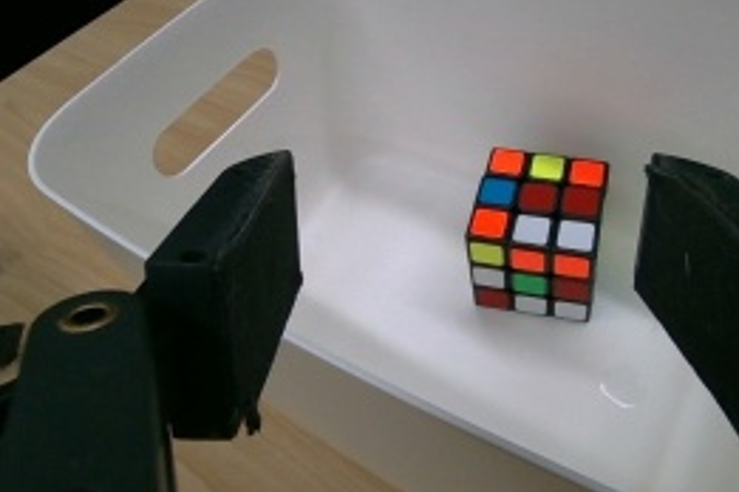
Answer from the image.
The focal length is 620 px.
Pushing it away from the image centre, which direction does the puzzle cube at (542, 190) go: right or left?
right
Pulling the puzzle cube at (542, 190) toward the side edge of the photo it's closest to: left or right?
right
